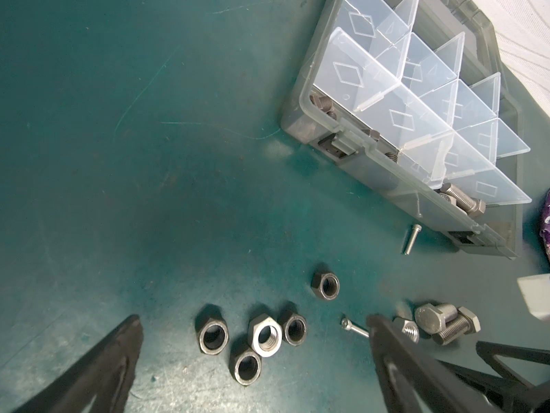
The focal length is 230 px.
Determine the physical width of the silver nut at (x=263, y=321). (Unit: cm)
roughly 2.8 cm
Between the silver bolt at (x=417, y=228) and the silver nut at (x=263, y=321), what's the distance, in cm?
roughly 20.6 cm
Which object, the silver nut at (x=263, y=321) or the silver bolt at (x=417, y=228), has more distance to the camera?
the silver bolt
